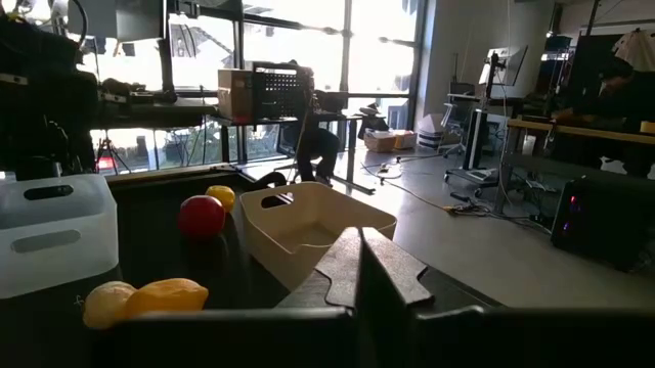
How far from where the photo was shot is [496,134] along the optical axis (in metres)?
4.515

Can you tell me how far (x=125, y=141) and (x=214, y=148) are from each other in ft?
2.479

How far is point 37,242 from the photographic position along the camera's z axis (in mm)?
360

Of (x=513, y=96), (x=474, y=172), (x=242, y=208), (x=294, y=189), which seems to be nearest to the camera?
(x=242, y=208)

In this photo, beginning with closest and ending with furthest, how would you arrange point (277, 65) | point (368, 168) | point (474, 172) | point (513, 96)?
point (277, 65), point (513, 96), point (474, 172), point (368, 168)

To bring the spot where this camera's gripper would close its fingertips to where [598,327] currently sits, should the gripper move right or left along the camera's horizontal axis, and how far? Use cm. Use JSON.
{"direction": "right", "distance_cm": 1.7}

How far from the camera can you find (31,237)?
0.353 m

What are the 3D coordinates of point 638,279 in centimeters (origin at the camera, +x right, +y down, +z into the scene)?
(187.4, 58.6, 202.9)

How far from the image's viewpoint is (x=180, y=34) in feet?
9.288

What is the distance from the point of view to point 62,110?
46.5 centimetres

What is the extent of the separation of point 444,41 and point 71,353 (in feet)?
17.956

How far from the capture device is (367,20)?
4215mm

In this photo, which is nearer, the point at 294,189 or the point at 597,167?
the point at 294,189

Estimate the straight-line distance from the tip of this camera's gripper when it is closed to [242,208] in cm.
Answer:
36.2

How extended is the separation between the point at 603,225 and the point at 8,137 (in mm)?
2845

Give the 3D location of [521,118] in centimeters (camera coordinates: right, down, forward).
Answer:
(152.1, -54.3, 268.1)

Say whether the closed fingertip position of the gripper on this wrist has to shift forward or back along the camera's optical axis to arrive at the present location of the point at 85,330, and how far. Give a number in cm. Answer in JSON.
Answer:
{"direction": "forward", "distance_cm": 20.9}

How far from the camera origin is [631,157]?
92.26 inches

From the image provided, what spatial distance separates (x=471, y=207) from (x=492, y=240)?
25.04 inches

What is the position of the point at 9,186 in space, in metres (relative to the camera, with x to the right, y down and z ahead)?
(-0.475, 0.003, 0.481)

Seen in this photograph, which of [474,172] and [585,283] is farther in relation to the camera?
[474,172]

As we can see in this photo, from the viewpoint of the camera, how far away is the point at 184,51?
2.900 metres

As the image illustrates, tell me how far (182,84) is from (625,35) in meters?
4.492

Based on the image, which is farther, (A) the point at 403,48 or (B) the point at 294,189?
(A) the point at 403,48

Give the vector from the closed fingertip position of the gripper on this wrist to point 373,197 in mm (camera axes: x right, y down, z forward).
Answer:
(372, 109, 3169)

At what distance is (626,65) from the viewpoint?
343.4cm

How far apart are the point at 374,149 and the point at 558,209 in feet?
9.536
